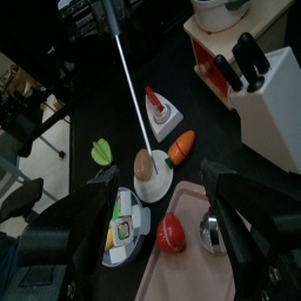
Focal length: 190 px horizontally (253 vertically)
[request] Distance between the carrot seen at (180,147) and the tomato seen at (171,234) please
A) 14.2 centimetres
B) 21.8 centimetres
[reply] A)
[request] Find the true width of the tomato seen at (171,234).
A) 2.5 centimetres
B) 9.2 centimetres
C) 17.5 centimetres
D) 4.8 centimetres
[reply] D)
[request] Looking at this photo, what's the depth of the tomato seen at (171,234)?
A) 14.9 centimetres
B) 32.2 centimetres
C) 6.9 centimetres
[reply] B)
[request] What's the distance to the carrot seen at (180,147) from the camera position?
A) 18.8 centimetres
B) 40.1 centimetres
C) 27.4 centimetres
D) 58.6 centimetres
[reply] B)
